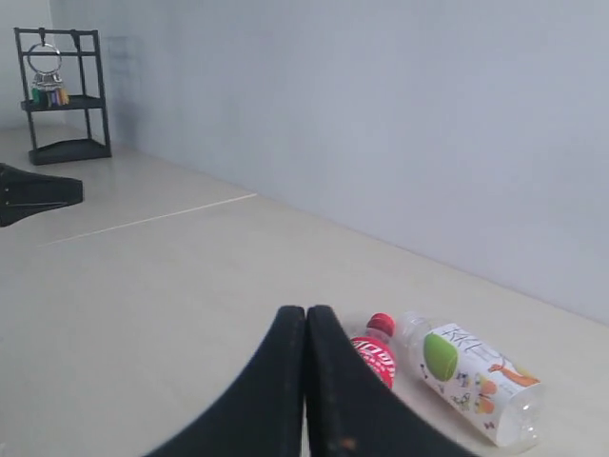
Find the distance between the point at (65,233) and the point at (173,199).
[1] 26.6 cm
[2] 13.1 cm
1
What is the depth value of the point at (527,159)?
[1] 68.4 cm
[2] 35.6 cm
1
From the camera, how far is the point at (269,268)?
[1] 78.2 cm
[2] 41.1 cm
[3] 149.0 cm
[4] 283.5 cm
1
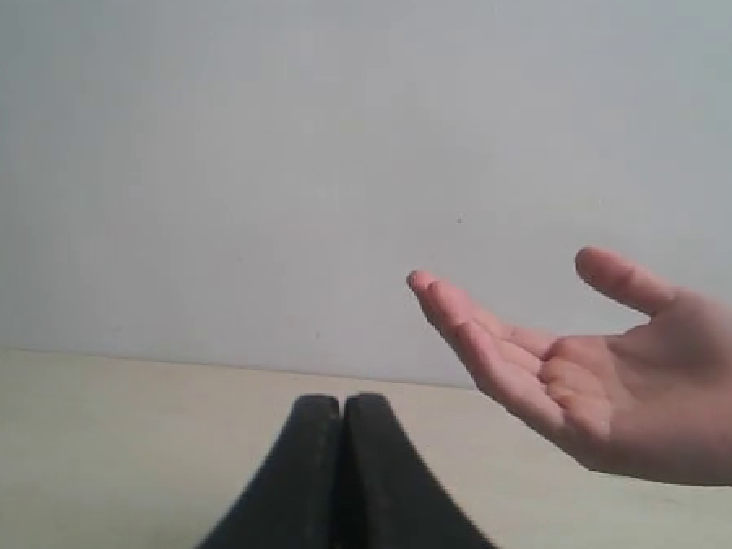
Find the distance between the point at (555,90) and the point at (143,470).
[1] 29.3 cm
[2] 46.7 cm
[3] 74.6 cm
2
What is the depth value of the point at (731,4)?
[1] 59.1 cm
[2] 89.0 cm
1
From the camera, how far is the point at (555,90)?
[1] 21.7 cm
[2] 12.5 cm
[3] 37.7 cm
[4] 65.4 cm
4
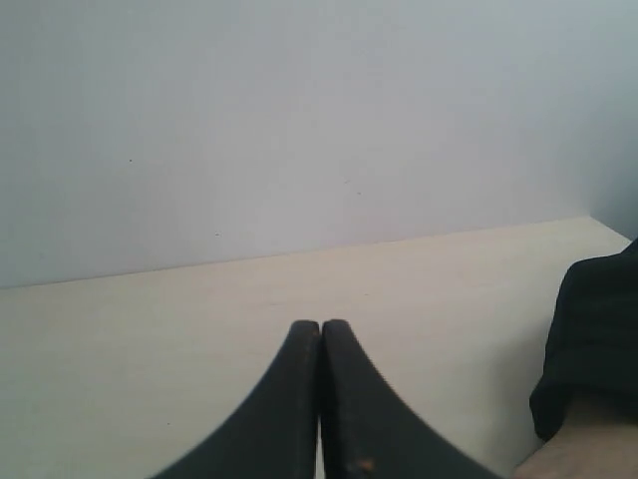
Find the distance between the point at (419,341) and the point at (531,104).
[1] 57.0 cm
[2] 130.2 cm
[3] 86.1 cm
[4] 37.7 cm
4
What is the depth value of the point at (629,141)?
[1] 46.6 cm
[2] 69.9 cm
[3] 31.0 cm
2
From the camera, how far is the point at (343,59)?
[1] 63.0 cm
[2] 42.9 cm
1
